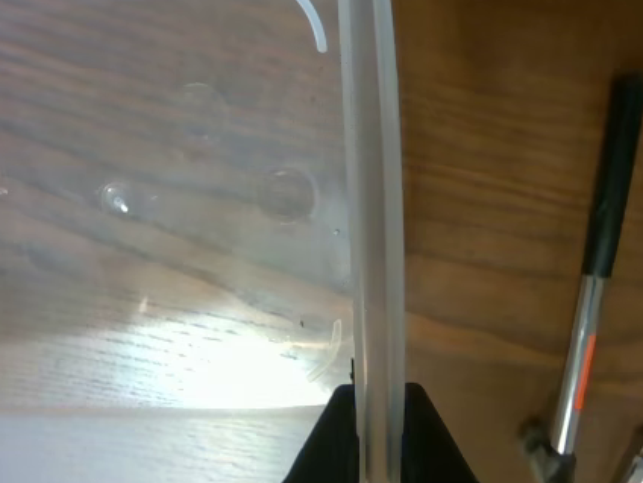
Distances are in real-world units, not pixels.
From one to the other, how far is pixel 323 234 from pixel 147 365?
104mm

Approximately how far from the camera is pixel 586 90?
19.2cm

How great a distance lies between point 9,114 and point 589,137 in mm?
236

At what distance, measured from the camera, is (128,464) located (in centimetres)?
25.3

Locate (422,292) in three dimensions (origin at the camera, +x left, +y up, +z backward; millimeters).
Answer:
(-46, -23, -220)

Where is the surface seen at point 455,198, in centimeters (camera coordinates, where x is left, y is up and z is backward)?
(-5.8, 1.9, -20.8)

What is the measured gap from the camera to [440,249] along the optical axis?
0.21m

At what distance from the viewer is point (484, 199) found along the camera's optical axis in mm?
207

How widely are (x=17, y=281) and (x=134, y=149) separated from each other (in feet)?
0.26

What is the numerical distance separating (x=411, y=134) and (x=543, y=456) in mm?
154

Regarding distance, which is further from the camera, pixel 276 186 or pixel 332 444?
pixel 276 186

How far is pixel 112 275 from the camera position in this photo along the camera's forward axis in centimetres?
22.4

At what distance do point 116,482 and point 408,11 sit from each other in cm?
25.9

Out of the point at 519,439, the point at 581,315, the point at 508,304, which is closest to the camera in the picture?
the point at 581,315

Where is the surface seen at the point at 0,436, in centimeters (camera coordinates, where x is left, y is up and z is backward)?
(15.2, -9.3, -25.1)

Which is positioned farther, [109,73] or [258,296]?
[258,296]

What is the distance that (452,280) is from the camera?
219mm

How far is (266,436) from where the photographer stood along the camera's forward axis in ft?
0.81

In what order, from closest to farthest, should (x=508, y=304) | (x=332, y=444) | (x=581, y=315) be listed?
(x=332, y=444), (x=581, y=315), (x=508, y=304)

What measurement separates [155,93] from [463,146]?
12.6 centimetres

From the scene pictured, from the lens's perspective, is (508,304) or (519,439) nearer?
(508,304)

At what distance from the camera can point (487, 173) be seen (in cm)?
20.4

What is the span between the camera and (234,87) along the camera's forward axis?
0.653 feet
